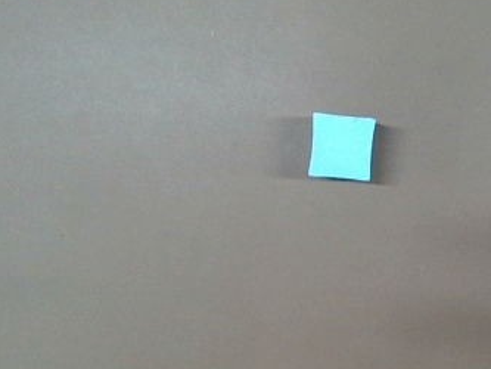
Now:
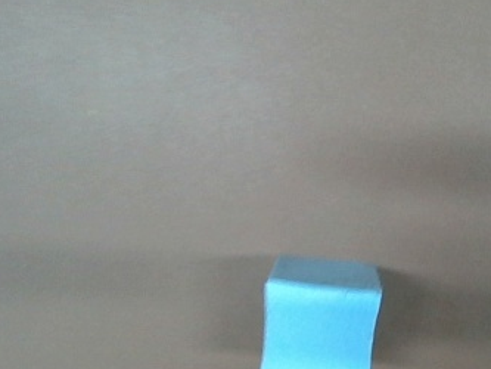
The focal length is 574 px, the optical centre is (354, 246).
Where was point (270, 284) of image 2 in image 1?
[313, 114]
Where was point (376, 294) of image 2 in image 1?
[373, 118]
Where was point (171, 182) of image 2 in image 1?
[259, 72]
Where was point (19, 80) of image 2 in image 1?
[177, 16]
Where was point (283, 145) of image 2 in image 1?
[322, 50]
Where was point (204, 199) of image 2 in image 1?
[277, 83]
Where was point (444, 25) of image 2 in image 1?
out of view
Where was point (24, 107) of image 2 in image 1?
[179, 31]
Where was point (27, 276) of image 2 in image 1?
[175, 129]
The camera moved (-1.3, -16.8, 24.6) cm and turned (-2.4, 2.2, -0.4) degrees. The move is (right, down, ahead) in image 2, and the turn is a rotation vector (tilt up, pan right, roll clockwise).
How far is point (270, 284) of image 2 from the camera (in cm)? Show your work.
Same point in image 1: (313, 114)
Lens distortion: small
With the camera's turn undone = (313, 114) rotated by (2.4, -2.2, 0.4) degrees = (291, 88)
Shift in y = 88 - 284 = -196 px
Pixels from centre = 88 - 246 = -158 px
Depth = (focal length * move down - pixels from centre * move ahead) / shift = (574 * (-16.8) - (-158) * 24.6) / (-196) = (-9643.2 - (-3886.8)) / (-196) = -5756.4 / (-196) = 29.4 cm
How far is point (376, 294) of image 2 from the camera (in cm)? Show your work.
Same point in image 1: (373, 118)
Lens distortion: small
With the camera's turn undone = (373, 118) rotated by (2.4, -2.2, 0.4) degrees = (352, 93)
Shift in y = 93 - 294 = -201 px
Pixels from centre = 93 - 246 = -153 px
Depth = (focal length * move down - pixels from centre * move ahead) / shift = (574 * (-16.8) - (-153) * 24.6) / (-201) = (-9643.2 - (-3763.8)) / (-201) = -5879.4 / (-201) = 29.3 cm
